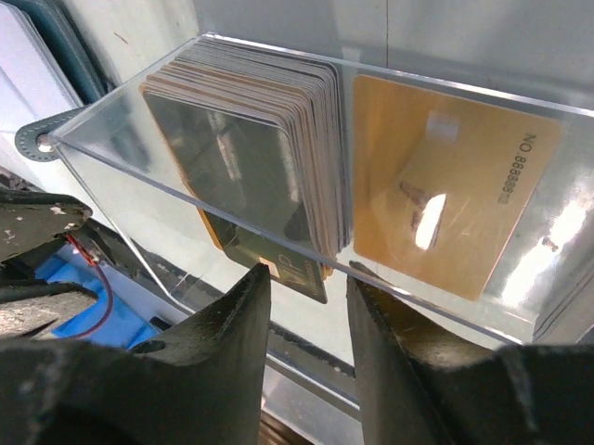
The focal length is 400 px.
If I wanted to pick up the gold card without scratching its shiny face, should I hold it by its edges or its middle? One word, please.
Edges
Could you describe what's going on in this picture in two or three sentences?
A clear, open-topped box holds a stack of dark-faced cards, with a shiny gold card lying flat beside it. Dark gripper fingers reach in from the bottom of the view, close to the front edge of the box. Off to the left are some dark, worn-looking parts, a red wire and something bright blue.
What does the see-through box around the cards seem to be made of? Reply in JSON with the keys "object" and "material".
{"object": "see-through box", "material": "clear plastic, likely acrylic"}
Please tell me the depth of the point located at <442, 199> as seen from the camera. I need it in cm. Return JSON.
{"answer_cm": 12.7}
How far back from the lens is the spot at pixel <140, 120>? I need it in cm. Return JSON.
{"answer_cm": 11.7}
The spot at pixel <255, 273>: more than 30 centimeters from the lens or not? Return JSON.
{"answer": false}
